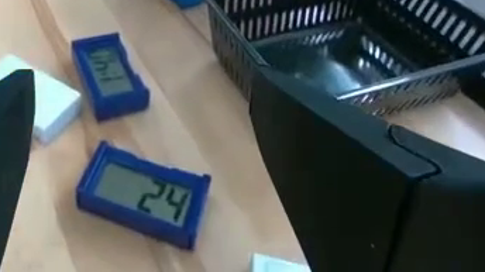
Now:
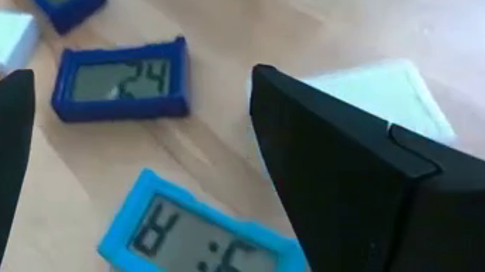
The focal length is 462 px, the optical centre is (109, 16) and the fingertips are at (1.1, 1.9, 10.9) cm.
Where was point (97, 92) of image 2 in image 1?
[119, 194]
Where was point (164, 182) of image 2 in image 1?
out of view
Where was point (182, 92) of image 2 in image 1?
[195, 229]
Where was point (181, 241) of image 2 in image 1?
out of view
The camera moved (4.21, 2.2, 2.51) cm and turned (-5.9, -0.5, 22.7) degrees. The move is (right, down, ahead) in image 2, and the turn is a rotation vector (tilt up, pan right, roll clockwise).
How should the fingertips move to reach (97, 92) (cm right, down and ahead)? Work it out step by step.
Match in image 1: (119, 194)
Lens distortion: small
Corrected for the turn = (119, 194) rotated by (5.9, 0.5, -22.7) degrees = (179, 125)
Parallax in x = 179 - 97 = 82 px
Pixels from centre = 179 - 109 = 70 px
Depth = (focal length · move right - pixels from centre · move ahead) / parallax = (462 · 4.21 - 70 · 2.51) / 82 = (1945.02 - 175.7) / 82 = 1769.32 / 82 = 21.6 cm
Right of the camera = (x - centre x) · depth / focal length = (97 - 109) · 21.6 / 462 = -0.6 cm
Down from the camera = (y - centre y) · depth / focal length = (92 - 16) · 21.6 / 462 = 3.6 cm
From the fingertips = (right, down, depth) - fingertips = (-0.6, 3.6, 21.6) - (1.1, 1.9, 10.9) = (-1.7, 1.7, 10.7) cm
Between the fingers? no
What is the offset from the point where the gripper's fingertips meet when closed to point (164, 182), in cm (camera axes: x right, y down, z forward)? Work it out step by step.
Match in image 1: out of view, so can't triangulate
Estimated depth ≈ 17.1 cm
Right of the camera = (x - centre x) · depth / focal length = (164 - 109) · 17.1 / 462 = 2.0 cm
Down from the camera = (y - centre y) · depth / focal length = (182 - 16) · 17.1 / 462 = 6.1 cm
From the fingertips = (right, down, depth) - fingertips = (2.0, 6.1, 17.1) - (1.1, 1.9, 10.9) = (0.9, 4.2, 6.2) cm
Between the fingers? no
